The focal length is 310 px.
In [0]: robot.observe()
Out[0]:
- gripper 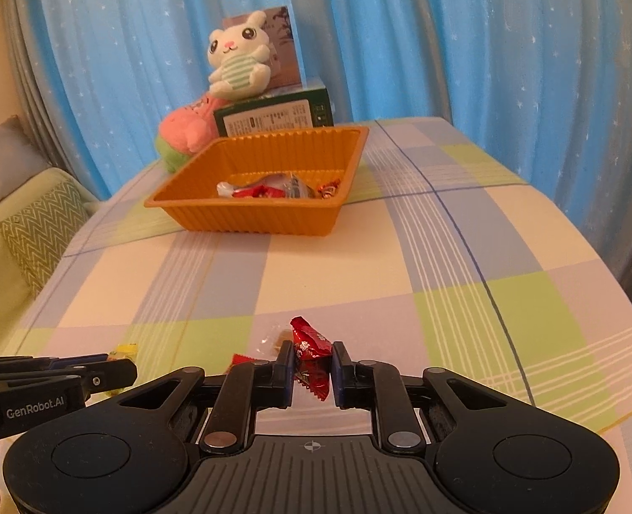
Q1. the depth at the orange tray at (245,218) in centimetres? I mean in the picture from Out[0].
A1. 36.2 cm

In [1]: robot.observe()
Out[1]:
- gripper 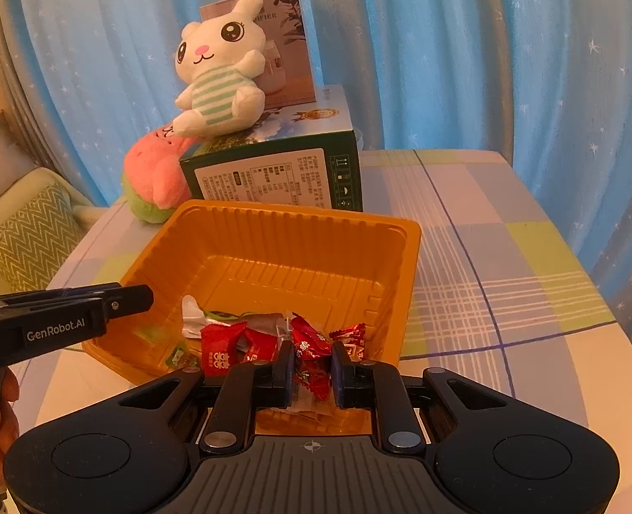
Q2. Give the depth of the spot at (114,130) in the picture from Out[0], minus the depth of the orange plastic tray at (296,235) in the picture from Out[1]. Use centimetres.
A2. 71.8 cm

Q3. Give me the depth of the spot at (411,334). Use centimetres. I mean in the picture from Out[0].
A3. 24.0 cm

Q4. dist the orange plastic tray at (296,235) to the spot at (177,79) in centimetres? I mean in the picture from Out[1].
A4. 60.2 cm

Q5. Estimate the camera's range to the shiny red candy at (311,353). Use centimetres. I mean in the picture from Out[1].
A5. 13.0 cm

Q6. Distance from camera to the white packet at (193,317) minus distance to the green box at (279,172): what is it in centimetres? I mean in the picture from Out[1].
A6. -5.8 cm

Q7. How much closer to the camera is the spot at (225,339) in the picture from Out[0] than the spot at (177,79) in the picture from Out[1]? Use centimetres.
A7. 35.5 cm

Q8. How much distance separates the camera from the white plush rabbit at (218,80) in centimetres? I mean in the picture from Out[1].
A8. 30.1 cm

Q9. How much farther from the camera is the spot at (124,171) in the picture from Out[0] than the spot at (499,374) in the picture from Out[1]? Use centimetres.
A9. 94.8 cm

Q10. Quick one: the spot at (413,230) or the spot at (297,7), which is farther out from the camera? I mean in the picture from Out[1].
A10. The spot at (297,7)

